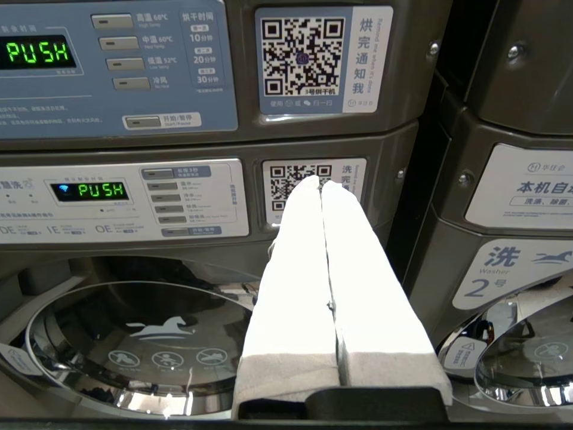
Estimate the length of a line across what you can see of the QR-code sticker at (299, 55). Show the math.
Real size ~ 6.1 cm
Edges: (262, 56), (342, 55)
Size in pixels = sqrt((342 - 262)**2 + (56 - 55)**2) = 80 px
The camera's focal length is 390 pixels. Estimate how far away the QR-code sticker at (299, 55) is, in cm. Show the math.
Distance from the camera = focal length * real size / size in pixels = 390 * 6.1 / 80 = 29.7 cm
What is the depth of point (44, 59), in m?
0.284
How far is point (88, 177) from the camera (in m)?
0.360
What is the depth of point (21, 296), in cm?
53.9
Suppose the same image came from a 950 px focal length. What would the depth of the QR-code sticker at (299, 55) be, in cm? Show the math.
Distance from the camera = focal length * real size / size in pixels = 950 * 6.1 / 80 = 72.4 cm
